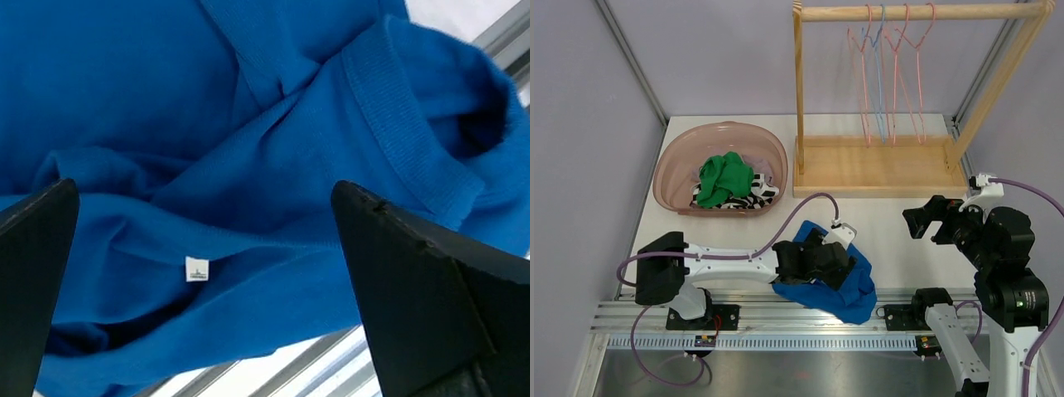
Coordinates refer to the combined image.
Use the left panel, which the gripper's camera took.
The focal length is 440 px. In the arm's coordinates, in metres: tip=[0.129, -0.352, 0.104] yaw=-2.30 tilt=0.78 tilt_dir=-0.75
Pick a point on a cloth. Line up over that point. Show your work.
Cloth: pixel (224, 100)
Spot straight below the gripper: (207, 167)
Offset right in the picture: about 0.009 m
Offset up in the picture: about 0.032 m
Picture right, in the arm's axes = (cos(yaw), sin(yaw)) = (cos(-2.30), sin(-2.30)) = (-0.666, -0.746)
Picture up, in the arm's axes = (-sin(yaw), cos(yaw)) = (0.746, -0.666)
Move = offset right * picture right + offset up * picture up = 0.009 * (-0.666, -0.746) + 0.032 * (0.746, -0.666) = (0.018, -0.028) m
Goal = tip + move = (0.129, -0.352) + (0.018, -0.028) = (0.147, -0.380) m
Distance to move = sqrt(0.018^2 + (-0.028)^2) = 0.033 m
Lined up before moving (within 0.02 m)? 0.033 >= 0.02, so no
